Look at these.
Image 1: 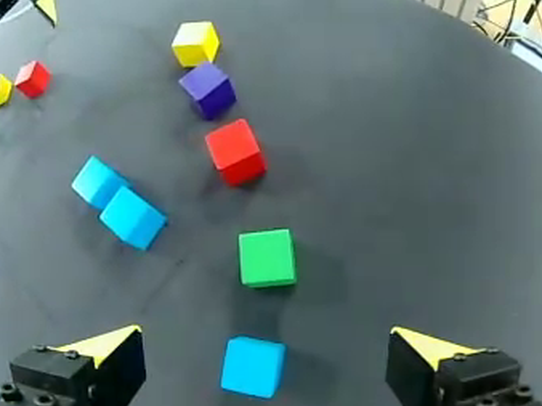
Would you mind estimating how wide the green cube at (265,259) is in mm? 32
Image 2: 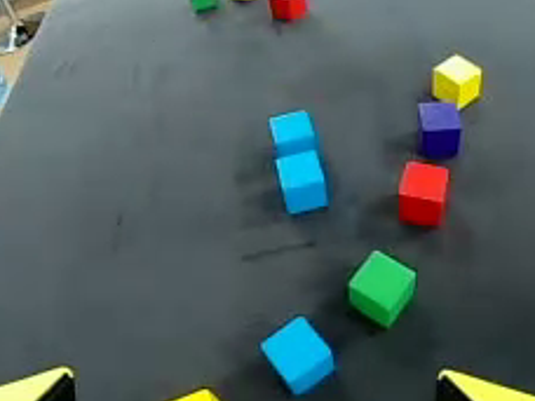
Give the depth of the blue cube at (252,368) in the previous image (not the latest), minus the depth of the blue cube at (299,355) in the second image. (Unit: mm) -91
